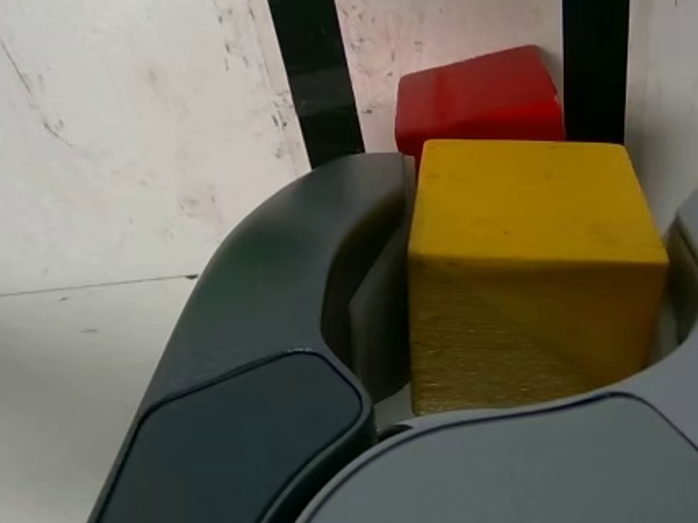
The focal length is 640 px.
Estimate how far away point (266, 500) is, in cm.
6.1
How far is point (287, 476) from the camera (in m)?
0.063
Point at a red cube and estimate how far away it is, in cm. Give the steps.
Location: (479, 104)
Edges: (395, 114), (555, 91)
Apparent span = √((555 − 395)² + (114 − 91)²) = 162 px
Physical span ≈ 3.8 cm
Distance = focal length × physical span / apparent span = 640 × 3.8 / 162 = 15.0 cm
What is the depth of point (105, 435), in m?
0.272
